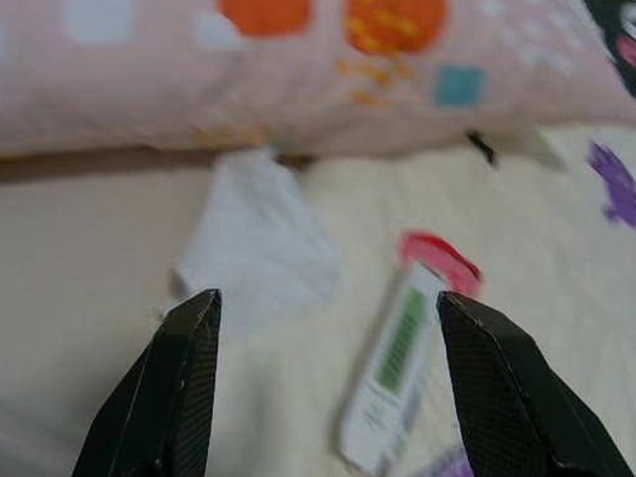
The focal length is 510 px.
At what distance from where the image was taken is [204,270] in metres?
0.277

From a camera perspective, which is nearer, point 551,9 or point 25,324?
point 25,324

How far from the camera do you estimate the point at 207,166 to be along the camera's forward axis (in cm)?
37.4

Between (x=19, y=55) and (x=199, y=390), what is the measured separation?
9.57 inches

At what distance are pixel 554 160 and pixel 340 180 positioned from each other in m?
0.246

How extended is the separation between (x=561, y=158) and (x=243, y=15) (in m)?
0.356

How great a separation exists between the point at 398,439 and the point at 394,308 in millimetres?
80

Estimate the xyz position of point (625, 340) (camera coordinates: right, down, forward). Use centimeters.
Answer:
(26.2, 8.8, 43.4)

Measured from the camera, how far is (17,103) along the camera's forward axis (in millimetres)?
258

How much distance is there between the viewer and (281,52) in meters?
0.298

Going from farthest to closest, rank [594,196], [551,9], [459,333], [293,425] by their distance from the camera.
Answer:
[594,196]
[551,9]
[293,425]
[459,333]

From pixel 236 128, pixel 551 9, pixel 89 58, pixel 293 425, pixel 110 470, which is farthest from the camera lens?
pixel 551 9

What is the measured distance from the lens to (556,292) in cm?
42.0

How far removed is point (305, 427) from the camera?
28.6 centimetres

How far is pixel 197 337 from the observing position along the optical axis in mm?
88

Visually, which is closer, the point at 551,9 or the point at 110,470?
the point at 110,470

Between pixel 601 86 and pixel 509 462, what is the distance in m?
0.373

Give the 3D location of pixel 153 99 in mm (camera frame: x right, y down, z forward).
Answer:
(-94, -80, 283)

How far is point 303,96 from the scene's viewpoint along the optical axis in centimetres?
31.3

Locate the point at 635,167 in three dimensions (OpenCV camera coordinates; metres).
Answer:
(0.356, -0.079, 0.572)

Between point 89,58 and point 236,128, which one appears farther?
point 236,128

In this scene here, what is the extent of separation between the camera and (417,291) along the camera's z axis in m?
0.334

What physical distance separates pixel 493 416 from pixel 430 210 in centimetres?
32.0
